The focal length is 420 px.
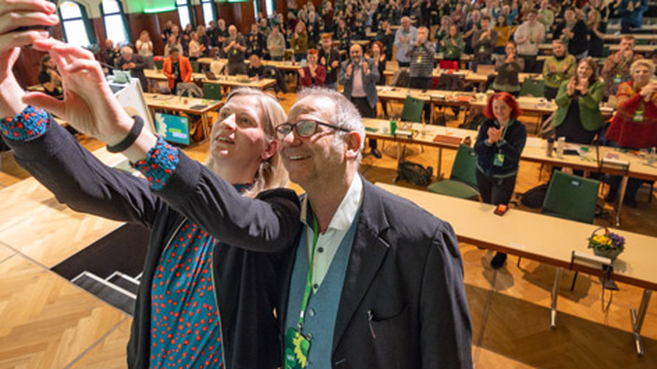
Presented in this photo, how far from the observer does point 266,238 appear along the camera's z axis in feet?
3.87

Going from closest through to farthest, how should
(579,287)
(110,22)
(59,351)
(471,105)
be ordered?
1. (59,351)
2. (579,287)
3. (471,105)
4. (110,22)

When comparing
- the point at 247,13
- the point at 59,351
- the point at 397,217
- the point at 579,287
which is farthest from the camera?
the point at 247,13

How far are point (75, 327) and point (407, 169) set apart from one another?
4.55 metres

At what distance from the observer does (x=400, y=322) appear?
1324 mm

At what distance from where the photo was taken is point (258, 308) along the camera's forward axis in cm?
144

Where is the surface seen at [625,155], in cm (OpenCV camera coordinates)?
(351, -35, 485)

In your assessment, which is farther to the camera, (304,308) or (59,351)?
(59,351)

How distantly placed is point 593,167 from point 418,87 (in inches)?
160

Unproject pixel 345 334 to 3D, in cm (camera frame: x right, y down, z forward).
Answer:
(6, 47, 133)

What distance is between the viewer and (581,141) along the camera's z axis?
18.2 feet

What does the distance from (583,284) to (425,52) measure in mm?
5151

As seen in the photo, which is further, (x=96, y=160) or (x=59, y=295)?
(x=59, y=295)

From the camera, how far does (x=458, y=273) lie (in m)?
1.38

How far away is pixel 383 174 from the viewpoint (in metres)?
6.72

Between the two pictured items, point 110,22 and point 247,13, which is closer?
point 110,22

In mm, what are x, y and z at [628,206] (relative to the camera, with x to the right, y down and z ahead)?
(3927, 289, 5403)

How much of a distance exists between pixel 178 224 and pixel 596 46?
37.2ft

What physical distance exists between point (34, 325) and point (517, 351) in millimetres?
3663

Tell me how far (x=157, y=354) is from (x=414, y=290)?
3.17ft

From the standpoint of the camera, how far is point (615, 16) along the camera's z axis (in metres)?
15.8

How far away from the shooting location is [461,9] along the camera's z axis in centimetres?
1727

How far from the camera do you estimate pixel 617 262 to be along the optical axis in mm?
2929
